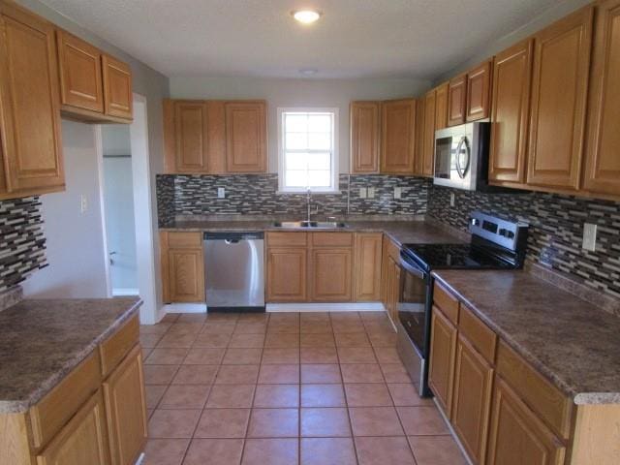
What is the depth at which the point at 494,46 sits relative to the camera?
3.14 metres

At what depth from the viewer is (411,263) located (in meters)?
3.03

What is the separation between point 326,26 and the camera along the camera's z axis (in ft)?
9.09

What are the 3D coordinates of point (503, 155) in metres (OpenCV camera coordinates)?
(1.06, -0.42, 2.39)

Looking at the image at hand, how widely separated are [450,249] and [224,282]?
224 cm

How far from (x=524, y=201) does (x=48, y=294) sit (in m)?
2.85

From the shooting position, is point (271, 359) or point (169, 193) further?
point (169, 193)

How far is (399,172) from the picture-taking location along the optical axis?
440 cm

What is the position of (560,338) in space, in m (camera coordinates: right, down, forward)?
(0.93, 0.39, 1.62)

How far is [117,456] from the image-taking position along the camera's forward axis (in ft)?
5.98

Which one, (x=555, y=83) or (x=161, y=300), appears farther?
(x=161, y=300)

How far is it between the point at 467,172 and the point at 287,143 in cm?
246

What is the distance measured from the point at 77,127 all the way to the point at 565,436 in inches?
117

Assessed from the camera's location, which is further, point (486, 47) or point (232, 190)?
point (232, 190)

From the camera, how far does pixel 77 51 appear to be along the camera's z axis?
2008 mm

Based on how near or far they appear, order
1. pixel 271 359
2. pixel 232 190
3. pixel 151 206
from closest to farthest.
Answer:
pixel 271 359 → pixel 151 206 → pixel 232 190

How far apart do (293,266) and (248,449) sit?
7.13 feet

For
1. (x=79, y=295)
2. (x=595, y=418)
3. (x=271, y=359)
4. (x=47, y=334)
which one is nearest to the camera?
(x=595, y=418)

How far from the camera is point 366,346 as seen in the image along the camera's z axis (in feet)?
11.9

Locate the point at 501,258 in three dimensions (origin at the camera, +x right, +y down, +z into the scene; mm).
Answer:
(1232, 165, 2805)

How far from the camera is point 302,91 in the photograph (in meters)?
4.59

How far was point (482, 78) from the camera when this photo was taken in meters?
2.63

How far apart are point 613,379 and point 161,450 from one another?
2099 millimetres
